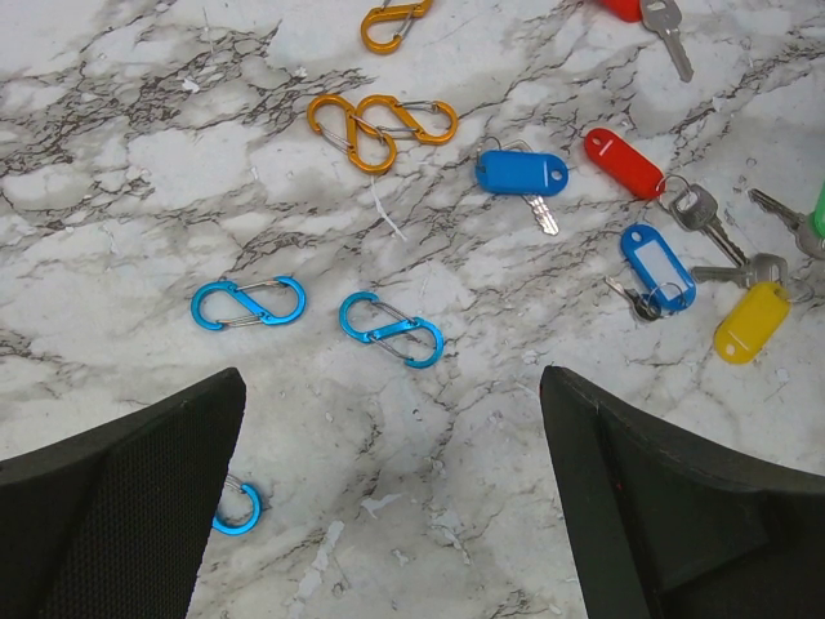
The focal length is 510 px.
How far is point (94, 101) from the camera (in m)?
0.247
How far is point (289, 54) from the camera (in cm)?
25.9
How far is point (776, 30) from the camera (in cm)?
28.4
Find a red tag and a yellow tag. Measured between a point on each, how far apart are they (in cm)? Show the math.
Red tag: pixel (609, 151), depth ≈ 25.9 cm
Yellow tag: pixel (763, 308), depth ≈ 25.2 cm
Difference in the image plane ≈ 11.1 cm
Depth difference = 25.9 − 25.2 = 0.7 cm
Total distance = √(difference in the image plane² + depth difference²) = √(11.1² + 0.7²) = 11.1 cm
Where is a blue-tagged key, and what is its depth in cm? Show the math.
Position in the image: (672, 286)
Opposite edges: (631, 225), (685, 307)
Size in pixels = √((685 − 631)² + (307 − 225)²) = 98 px
Physical size ≈ 4.8 cm
Depth = focal length × physical size ÷ size in pixels = 510 × 4.8 ÷ 98 = 25.0 cm
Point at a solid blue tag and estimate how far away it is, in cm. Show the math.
Position in the image: (517, 173)
Opposite edges: (476, 171), (567, 175)
Size in pixels = √((567 − 476)² + (175 − 171)²) = 91 px
Physical size ≈ 4.8 cm
Depth = focal length × physical size ÷ size in pixels = 510 × 4.8 ÷ 91 = 26.9 cm
